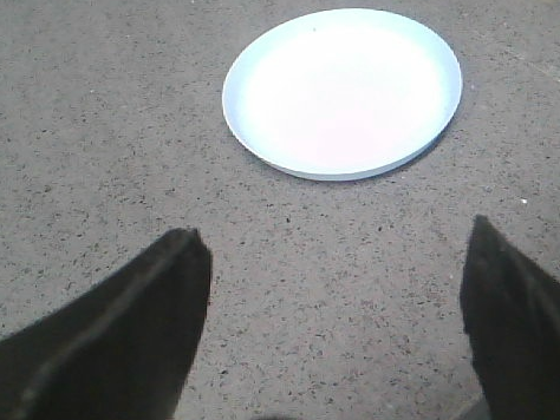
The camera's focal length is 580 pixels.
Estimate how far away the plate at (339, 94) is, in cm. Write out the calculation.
Actual size: about 18.2 cm
Edges: (222, 94), (461, 94)
Size in pixels = 461 - 222 = 239 px
Depth = focal length * actual size / size in pixels = 580 * 18.2 / 239 = 44.2 cm
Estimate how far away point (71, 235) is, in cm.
39.7
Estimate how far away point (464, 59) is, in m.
0.479
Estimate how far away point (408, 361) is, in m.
0.318
